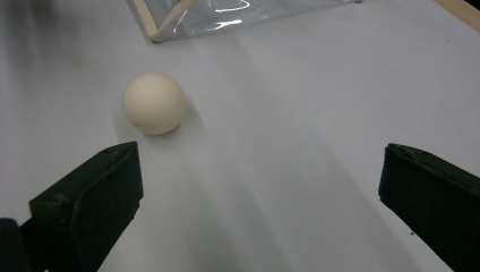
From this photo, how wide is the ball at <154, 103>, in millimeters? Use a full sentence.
The true width of the ball at <154, 103> is 38 millimeters.

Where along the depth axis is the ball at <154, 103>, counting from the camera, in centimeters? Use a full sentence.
The camera sees the ball at <154, 103> at a depth of 14.4 centimeters.

